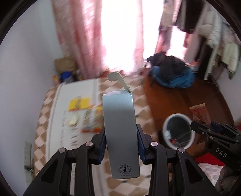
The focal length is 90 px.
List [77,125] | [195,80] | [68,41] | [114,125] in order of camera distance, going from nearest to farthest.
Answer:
1. [114,125]
2. [77,125]
3. [68,41]
4. [195,80]

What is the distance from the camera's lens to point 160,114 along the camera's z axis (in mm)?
820

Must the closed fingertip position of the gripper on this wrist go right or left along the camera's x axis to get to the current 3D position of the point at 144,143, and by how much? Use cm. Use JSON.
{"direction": "right", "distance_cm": 2.2}

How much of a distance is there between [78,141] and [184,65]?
1.177m

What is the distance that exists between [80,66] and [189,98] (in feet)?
4.304

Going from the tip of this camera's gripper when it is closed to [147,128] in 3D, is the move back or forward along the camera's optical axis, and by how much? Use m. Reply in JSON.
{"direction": "forward", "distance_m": 0.195}

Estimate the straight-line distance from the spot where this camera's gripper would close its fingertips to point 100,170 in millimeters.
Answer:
233

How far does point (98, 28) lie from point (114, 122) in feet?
2.959

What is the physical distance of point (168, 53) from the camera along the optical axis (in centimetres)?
100.0

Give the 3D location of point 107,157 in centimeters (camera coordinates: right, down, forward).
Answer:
(-4.7, 18.7, 26.9)

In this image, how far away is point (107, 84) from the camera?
1.493ft

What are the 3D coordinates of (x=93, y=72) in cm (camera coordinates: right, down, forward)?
(-31.9, -34.0, 97.6)

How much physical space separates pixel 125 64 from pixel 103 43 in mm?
373

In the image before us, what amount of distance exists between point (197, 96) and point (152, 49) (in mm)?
869

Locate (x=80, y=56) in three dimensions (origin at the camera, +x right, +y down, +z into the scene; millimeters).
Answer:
(-395, -444, 745)

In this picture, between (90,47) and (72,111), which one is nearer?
(72,111)

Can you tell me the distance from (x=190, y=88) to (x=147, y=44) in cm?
83.0

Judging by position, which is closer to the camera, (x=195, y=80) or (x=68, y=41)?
(x=68, y=41)

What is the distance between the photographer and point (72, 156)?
2.37 inches

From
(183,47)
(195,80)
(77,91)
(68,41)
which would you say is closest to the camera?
(77,91)

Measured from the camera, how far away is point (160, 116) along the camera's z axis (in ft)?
2.663

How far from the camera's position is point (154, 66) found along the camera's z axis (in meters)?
0.972

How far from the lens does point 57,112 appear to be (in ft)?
1.195

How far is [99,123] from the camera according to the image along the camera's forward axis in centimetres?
34.0

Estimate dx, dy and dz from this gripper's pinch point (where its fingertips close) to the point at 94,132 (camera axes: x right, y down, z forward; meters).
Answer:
(-0.098, 0.076, 0.189)

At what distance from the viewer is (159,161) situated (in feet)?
0.177

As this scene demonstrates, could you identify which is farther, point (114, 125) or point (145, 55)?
point (145, 55)
